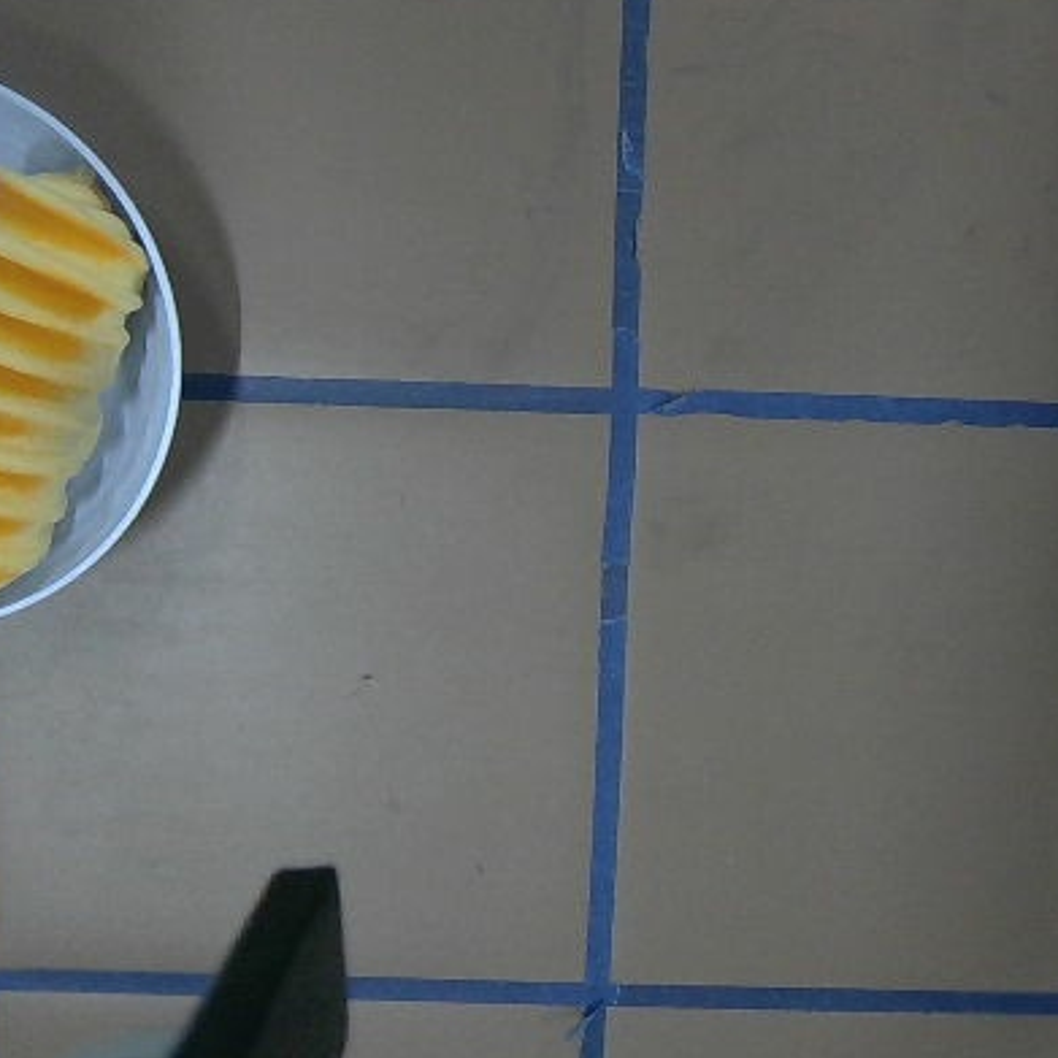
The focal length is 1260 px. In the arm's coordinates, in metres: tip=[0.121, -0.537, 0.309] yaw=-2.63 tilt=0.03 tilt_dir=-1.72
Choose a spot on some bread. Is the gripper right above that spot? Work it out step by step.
Bread: pixel (4, 385)
Going straight down, the gripper lands at: (642, 515)
Error right in the picture ≈ -0.214 m
Error up in the picture ≈ 0.055 m
Picture right, in the arm's axes = (cos(yaw), sin(yaw)) = (cos(-2.63), sin(-2.63)) = (-0.872, -0.490)
Picture up, in the arm's axes = (-sin(yaw), cos(yaw)) = (0.490, -0.872)
Move = error right · picture right + error up · picture up = -0.214 · (-0.872, -0.490) + 0.055 · (0.490, -0.872) = (0.214, 0.057) m
Target = tip + move = (0.121, -0.537) + (0.214, 0.057) = (0.335, -0.480) m
Length of the move = √(0.214² + 0.057²) = 0.221 m
Lined up (within 0.02 m)? 0.221 ≥ 0.02, so no
